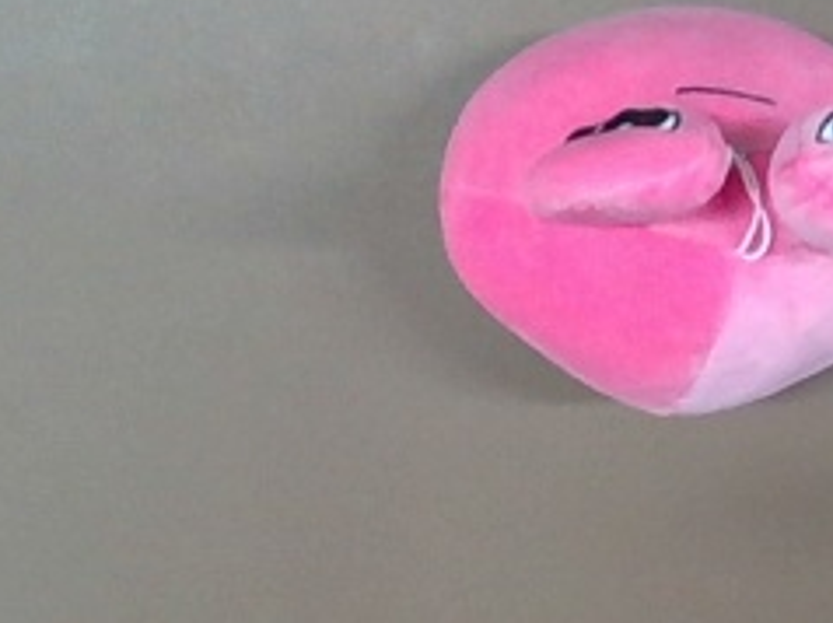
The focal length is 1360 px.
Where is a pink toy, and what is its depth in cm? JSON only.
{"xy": [684, 208], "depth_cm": 40.8}
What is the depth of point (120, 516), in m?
0.632
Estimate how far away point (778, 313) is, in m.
0.454
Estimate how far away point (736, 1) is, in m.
0.544
